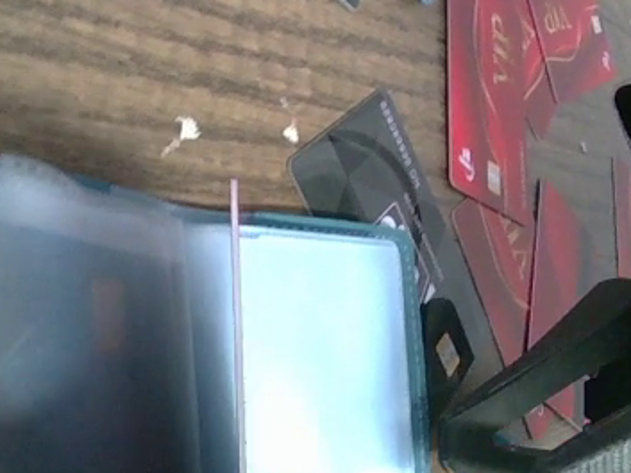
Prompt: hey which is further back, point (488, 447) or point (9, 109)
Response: Point (488, 447).

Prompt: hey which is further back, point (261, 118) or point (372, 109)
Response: Point (372, 109).

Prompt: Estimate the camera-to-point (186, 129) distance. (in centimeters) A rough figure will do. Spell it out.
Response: Fifteen centimetres.

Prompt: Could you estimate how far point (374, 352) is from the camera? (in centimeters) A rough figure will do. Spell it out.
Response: Sixteen centimetres.

